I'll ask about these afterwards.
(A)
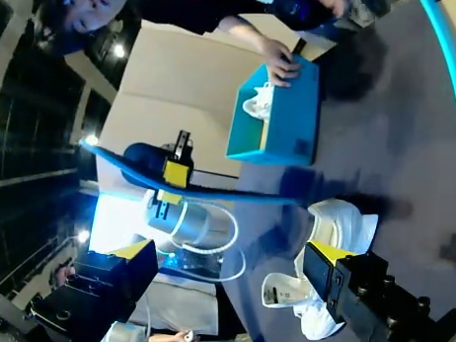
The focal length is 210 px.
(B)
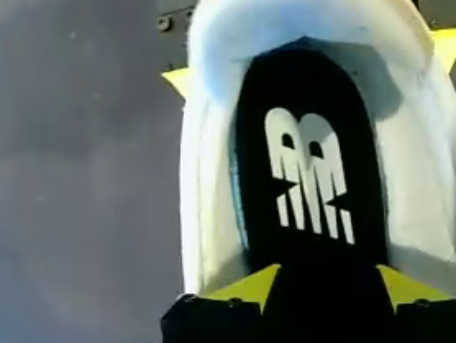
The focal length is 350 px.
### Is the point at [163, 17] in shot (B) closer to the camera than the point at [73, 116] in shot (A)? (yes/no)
Yes.

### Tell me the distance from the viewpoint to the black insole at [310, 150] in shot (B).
0.4 feet.

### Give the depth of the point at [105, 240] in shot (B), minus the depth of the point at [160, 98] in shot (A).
-5.8 feet.

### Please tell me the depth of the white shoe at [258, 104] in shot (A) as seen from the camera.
2.2 feet.

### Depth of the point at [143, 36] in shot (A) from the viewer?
6.1 feet.

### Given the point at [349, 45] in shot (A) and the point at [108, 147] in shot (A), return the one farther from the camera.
The point at [108, 147] in shot (A).

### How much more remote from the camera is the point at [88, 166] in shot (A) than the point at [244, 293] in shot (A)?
14.2 feet.

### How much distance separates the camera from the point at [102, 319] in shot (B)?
0.8 feet.

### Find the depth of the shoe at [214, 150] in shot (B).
0.3 feet.

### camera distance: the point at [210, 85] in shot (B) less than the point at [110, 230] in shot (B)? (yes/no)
Yes.

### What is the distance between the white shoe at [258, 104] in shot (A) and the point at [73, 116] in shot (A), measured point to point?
17.7 feet.

